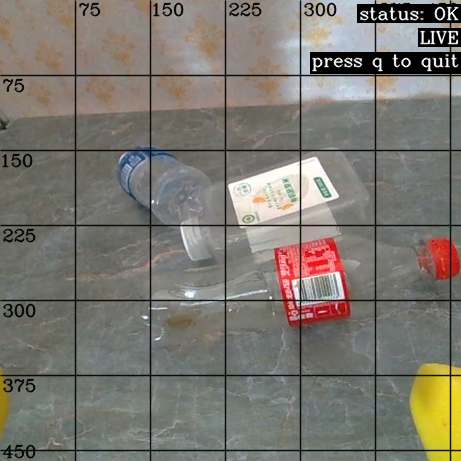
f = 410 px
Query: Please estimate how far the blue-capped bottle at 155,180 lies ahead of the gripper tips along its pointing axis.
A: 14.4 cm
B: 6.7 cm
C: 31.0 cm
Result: C
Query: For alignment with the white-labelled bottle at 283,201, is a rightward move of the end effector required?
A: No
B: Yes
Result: B
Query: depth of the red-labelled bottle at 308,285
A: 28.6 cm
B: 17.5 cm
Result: A
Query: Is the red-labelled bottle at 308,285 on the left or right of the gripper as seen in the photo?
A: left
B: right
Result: B
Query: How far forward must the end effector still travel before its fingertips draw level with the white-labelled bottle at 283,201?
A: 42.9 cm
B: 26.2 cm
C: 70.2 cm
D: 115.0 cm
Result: B
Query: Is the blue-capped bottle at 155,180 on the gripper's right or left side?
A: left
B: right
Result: A
